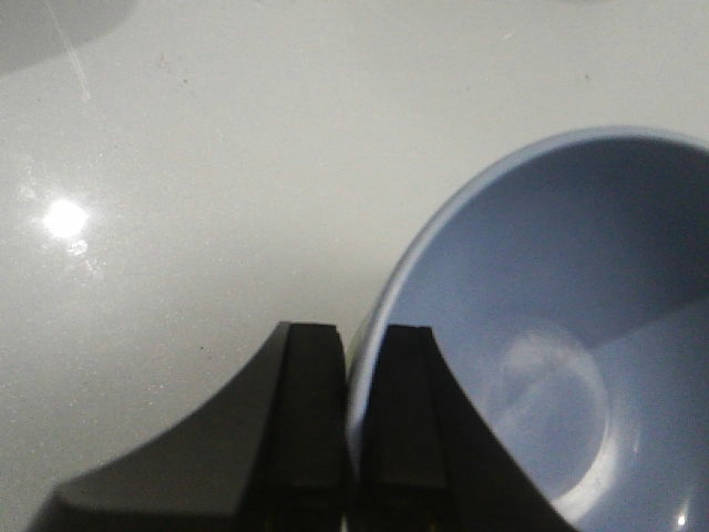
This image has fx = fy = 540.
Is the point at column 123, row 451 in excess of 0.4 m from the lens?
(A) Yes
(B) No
(B) No
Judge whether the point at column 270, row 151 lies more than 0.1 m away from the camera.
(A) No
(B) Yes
(B) Yes
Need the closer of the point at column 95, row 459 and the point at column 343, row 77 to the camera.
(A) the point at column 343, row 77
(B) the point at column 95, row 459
(B) the point at column 95, row 459
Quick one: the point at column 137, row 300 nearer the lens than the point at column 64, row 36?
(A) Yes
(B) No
(A) Yes
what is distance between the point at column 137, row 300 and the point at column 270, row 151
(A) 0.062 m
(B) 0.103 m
(B) 0.103 m
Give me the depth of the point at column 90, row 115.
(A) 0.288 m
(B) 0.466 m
(A) 0.288 m
